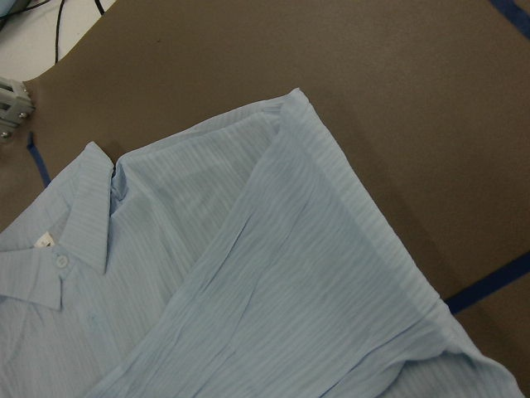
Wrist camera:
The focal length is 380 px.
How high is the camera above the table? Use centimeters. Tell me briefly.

The camera is at 27.2 centimeters.

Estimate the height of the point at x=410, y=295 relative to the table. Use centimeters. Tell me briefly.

Its height is 1.7 centimeters.

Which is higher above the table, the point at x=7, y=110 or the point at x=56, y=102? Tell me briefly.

It's the point at x=7, y=110.

